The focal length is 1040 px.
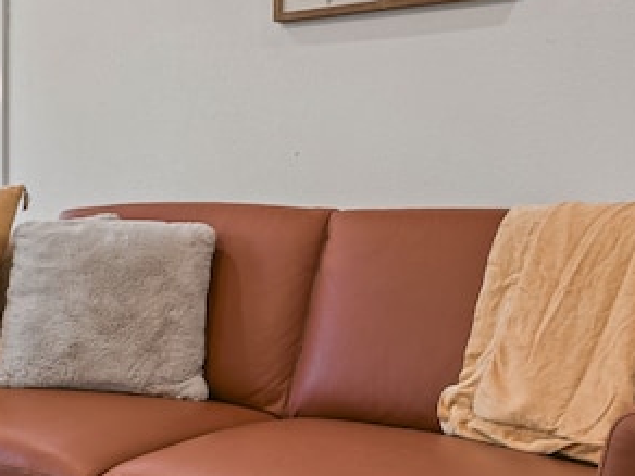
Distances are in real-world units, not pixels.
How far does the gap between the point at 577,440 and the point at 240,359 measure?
817mm

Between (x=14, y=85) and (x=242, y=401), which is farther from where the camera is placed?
(x=14, y=85)

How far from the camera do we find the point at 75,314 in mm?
2313

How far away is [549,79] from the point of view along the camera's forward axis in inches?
93.6

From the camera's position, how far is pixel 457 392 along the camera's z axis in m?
2.00

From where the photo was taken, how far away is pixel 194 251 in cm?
237

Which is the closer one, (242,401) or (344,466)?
(344,466)

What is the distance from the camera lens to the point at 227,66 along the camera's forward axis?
9.35ft

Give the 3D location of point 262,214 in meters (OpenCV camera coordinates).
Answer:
(-0.13, -0.06, 2.46)

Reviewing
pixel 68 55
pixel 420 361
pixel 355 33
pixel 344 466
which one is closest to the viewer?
pixel 344 466

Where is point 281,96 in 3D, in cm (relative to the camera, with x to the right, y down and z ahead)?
(-10, -38, 276)

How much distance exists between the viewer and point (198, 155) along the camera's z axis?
9.52 feet

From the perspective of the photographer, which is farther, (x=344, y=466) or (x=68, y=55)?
(x=68, y=55)

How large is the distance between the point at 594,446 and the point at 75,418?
0.95 meters

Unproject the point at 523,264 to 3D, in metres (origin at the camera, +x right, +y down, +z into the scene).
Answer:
(0.39, 0.05, 2.02)

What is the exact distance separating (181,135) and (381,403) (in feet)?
3.78

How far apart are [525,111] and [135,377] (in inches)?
41.7

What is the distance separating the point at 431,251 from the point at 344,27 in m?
0.75

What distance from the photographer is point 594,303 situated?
1.89 metres

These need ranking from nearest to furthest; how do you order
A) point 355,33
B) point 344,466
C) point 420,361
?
1. point 344,466
2. point 420,361
3. point 355,33

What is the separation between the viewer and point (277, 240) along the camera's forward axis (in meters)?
2.40

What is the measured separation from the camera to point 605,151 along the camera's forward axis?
2315 millimetres

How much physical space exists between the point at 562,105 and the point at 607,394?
0.80 meters
